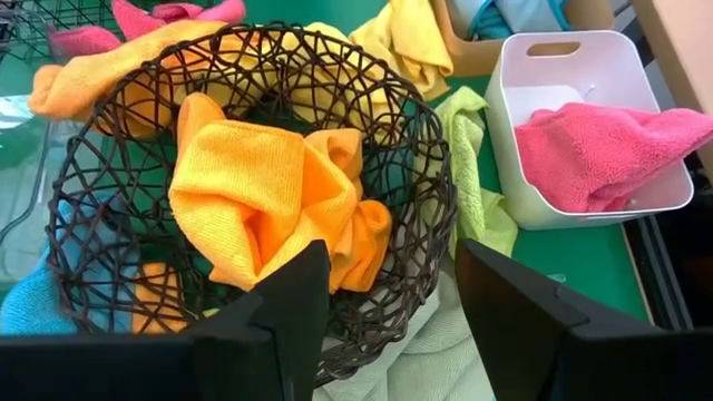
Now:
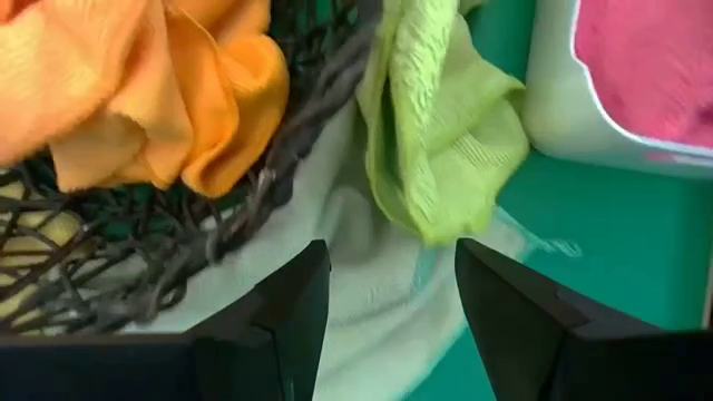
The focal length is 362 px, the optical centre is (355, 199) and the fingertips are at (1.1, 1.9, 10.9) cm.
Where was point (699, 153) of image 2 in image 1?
[597, 214]
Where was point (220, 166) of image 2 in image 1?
[365, 272]
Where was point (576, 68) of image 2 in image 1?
[528, 185]
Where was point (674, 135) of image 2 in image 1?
[582, 209]
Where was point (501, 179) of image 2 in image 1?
[510, 247]
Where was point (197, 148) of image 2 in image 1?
[353, 265]
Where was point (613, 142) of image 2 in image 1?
[556, 217]
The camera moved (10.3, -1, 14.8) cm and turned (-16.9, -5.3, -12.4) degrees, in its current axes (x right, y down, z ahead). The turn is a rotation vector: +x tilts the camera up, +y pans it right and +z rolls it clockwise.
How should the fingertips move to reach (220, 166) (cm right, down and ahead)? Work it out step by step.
Match in image 1: (365, 272)
Lens distortion: small
Corrected for the turn = (365, 272) rotated by (16.9, 5.3, 12.4) degrees = (394, 169)
Parallax in x = 394 - 220 = 174 px
Pixels from centre = 394 - 355 = 39 px
Depth = (focal length * move right - pixels from centre * move ahead) / parallax = (362 * 10.3 - 39 * 14.8) / 174 = (3728.6 - 577.2) / 174 = 3151.4 / 174 = 18.1 cm
Right of the camera = (x - centre x) * depth / focal length = (220 - 355) * 18.1 / 362 = -6.8 cm
Down from the camera = (y - centre y) * depth / focal length = (166 - 199) * 18.1 / 362 = -1.7 cm
From the fingertips = (right, down, depth) - fingertips = (-6.8, -1.7, 18.1) - (1.1, 1.9, 10.9) = (-7.9, -3.6, 7.2) cm
Would closing now pinch that exact spot? no
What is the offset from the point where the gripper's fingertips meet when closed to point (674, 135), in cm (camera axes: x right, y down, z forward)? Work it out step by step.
Match in image 1: (582, 209)
Lens distortion: small
Corrected for the turn = (582, 209) rotated by (16.9, 5.3, 12.4) degrees = (640, 155)
Parallax in x = 640 - 674 = -34 px
Pixels from centre = 640 - 355 = 285 px
Depth = (focal length * move right - pixels from centre * move ahead) / parallax = (362 * 10.3 - 285 * 14.8) / (-34) = (3728.6 - 4218) / (-34) = -489.4 / (-34) = 14.4 cm
Right of the camera: about 12.9 cm
Down from the camera: about -2.6 cm
From the fingertips = (right, down, depth) - fingertips = (12.9, -2.6, 14.4) - (1.1, 1.9, 10.9) = (11.8, -4.5, 3.5) cm
Would closing now pinch that exact spot? no
